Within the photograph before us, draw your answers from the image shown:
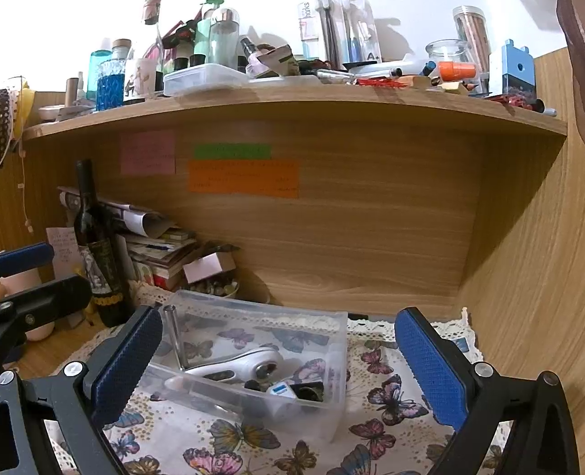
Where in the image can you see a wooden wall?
[556,295]

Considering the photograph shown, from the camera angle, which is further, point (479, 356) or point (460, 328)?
point (460, 328)

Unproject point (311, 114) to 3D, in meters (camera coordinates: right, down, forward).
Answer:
(0.025, -0.152, 0.321)

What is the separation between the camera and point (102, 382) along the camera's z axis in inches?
2.31

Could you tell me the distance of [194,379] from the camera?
0.807 ft

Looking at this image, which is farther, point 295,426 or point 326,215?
point 326,215

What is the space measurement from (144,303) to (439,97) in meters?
0.532

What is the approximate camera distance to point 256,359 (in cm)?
32.3

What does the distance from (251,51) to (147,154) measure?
305mm

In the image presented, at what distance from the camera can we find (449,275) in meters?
0.454

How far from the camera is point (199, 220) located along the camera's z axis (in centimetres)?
51.7

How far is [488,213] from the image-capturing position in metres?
0.363

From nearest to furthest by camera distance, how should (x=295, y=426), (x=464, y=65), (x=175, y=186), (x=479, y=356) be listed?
(x=464, y=65)
(x=295, y=426)
(x=479, y=356)
(x=175, y=186)

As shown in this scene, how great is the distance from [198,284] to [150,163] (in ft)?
0.863

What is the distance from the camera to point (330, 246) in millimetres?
485

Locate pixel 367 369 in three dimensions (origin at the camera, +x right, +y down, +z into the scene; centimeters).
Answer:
(10.8, 18.7, 35.6)

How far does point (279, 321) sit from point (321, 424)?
0.190 m

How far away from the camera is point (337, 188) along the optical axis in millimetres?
450
